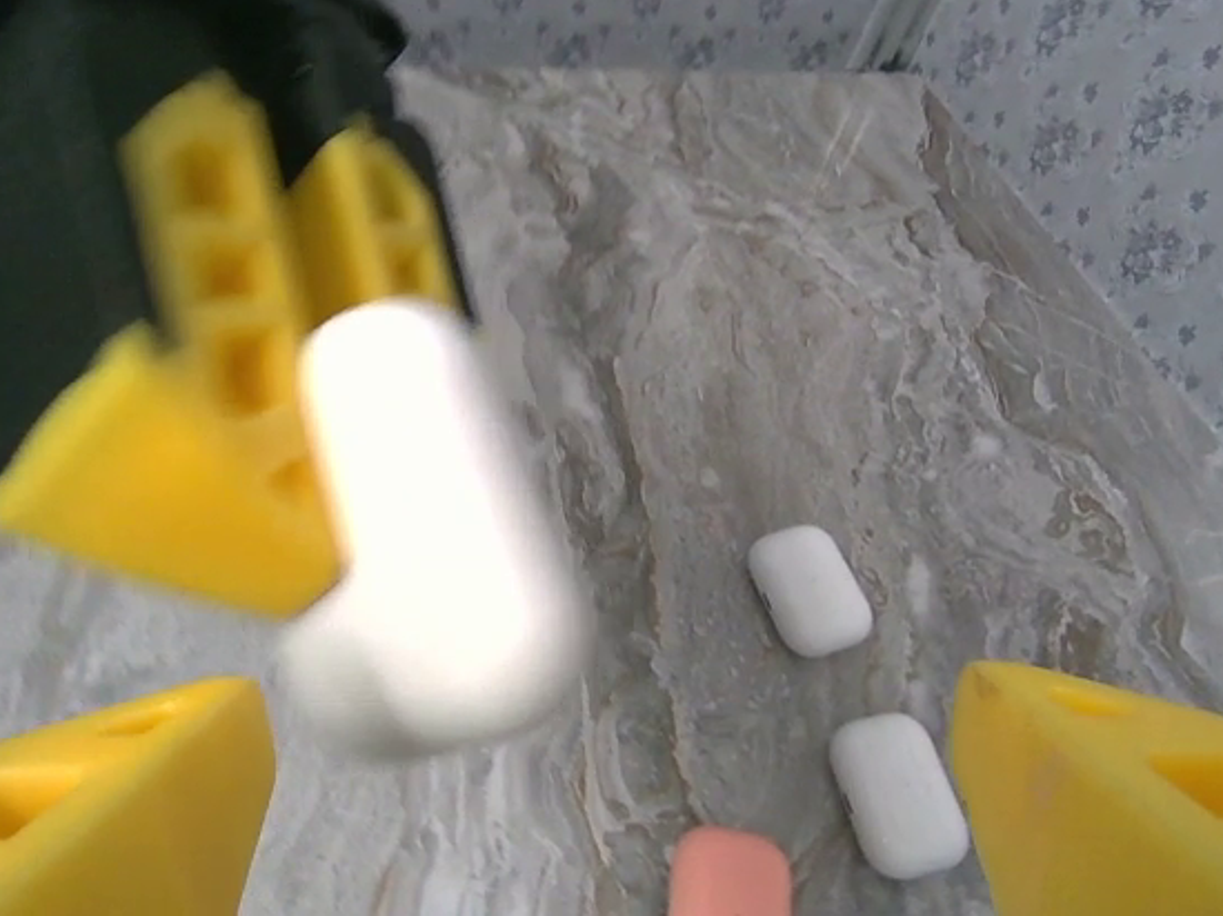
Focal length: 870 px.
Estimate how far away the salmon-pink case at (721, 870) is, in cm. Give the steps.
Real size ≈ 4.3 cm
Edge pixels: (672, 870), (790, 870)
Size in the image = 790 - 672 = 118 px
Depth = focal length * real size / size in the image = 870 * 4.3 / 118 = 31.7 cm
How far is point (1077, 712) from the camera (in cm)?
7.7
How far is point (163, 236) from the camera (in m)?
0.094
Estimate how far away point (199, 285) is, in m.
0.100
